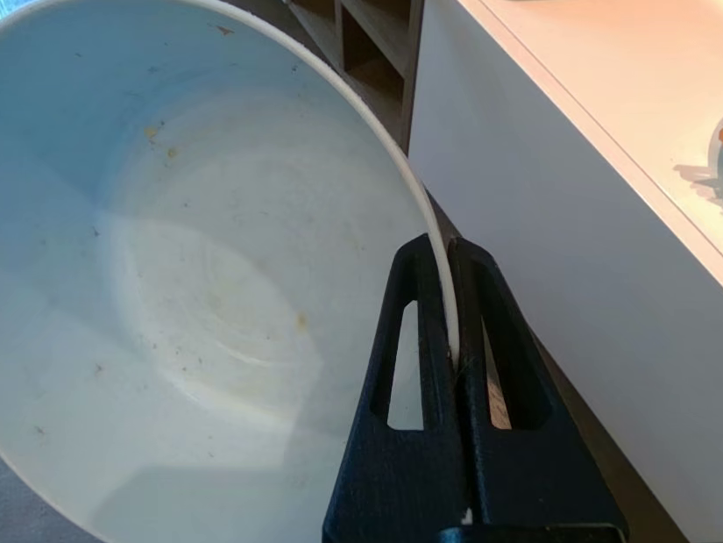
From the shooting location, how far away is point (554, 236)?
1.756 ft

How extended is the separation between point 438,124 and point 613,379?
0.341 m

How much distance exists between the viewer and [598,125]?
43.8 cm

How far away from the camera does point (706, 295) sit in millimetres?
388

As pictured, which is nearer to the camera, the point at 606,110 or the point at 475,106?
the point at 606,110

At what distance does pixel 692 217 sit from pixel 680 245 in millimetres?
26

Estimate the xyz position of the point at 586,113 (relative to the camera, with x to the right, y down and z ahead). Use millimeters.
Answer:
(182, -127, 442)

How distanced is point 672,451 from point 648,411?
0.044 m

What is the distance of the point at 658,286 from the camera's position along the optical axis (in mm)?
431

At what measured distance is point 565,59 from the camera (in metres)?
0.469

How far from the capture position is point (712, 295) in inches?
15.09

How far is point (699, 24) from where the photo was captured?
48.9 centimetres

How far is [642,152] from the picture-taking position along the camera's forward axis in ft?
1.390

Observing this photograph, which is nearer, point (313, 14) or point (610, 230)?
point (610, 230)

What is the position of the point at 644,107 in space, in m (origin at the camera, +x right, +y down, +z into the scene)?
(0.232, -0.134, 0.444)

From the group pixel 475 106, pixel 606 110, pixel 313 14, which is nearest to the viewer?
pixel 606 110

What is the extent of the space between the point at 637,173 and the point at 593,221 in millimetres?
64

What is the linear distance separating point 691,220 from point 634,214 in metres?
0.040

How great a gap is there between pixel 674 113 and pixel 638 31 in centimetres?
9.6

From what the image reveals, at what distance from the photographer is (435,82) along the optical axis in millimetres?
609

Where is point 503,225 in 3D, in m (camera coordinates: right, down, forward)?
(0.160, -0.052, 0.626)

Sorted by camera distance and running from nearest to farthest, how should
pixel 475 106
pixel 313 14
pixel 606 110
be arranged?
pixel 606 110 < pixel 475 106 < pixel 313 14

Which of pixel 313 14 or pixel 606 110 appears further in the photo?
pixel 313 14
